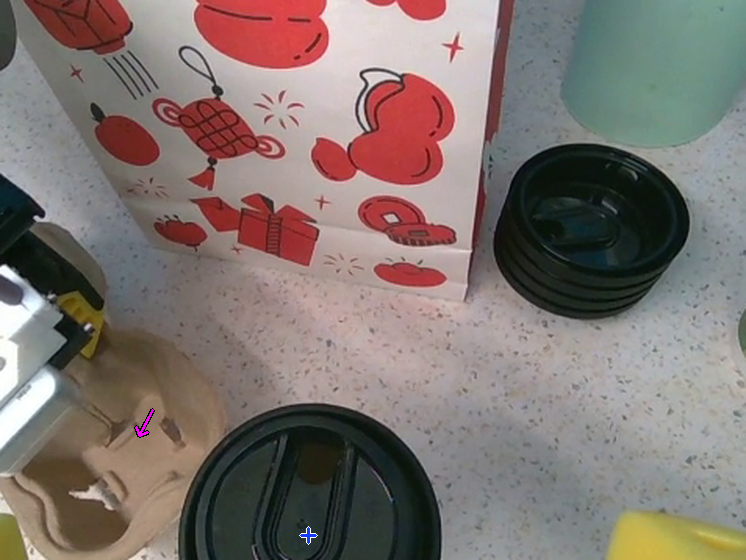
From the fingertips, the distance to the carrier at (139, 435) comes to 24 cm.
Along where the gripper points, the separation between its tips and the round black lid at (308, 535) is 8 cm.
